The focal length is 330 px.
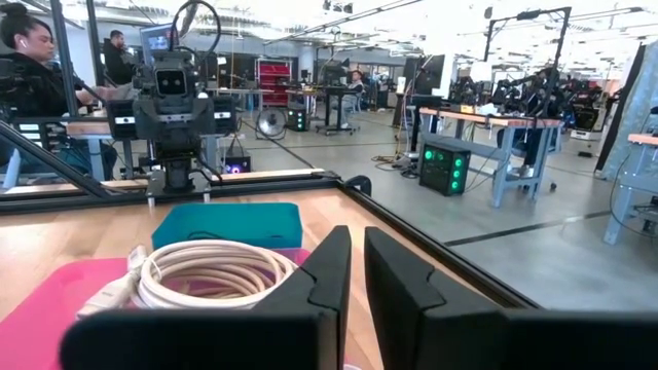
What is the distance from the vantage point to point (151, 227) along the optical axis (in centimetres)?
58.0

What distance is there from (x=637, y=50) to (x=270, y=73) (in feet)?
15.929

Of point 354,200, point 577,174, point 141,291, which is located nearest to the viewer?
point 141,291

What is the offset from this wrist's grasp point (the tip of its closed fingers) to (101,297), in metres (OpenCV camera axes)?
(-0.173, 0.064, 0.129)

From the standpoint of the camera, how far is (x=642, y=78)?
3596mm

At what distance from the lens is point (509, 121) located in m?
2.920

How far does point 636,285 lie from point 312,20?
5.054m

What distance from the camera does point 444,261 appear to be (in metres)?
0.498

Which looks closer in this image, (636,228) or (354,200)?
(354,200)

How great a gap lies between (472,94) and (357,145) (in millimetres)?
2264

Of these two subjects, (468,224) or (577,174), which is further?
(577,174)

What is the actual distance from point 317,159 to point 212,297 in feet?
14.054

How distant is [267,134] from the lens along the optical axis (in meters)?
5.449

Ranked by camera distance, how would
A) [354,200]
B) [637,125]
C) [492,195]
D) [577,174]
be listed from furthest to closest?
[577,174], [637,125], [492,195], [354,200]

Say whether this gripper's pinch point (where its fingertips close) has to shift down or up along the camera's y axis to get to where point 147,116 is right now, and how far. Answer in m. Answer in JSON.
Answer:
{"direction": "up", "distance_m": 0.120}

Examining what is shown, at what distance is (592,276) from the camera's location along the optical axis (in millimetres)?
2081

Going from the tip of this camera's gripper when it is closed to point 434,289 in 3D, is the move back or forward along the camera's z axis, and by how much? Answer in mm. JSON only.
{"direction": "back", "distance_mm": 43}

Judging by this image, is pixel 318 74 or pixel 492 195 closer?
pixel 492 195

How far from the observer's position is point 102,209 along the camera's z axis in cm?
64.5

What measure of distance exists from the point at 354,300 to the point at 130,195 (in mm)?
524

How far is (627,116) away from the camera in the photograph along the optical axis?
3853 millimetres

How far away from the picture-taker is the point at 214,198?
731mm

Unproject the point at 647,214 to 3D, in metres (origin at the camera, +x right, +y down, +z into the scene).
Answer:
(2.387, 0.234, 2.469)

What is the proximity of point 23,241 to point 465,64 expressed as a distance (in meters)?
4.912

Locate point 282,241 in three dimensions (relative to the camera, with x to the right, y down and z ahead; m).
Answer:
(-0.068, 0.087, 0.500)

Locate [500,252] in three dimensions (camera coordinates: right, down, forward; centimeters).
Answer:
(123.3, 49.5, 237.0)

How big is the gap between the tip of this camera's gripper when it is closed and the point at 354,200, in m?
0.650
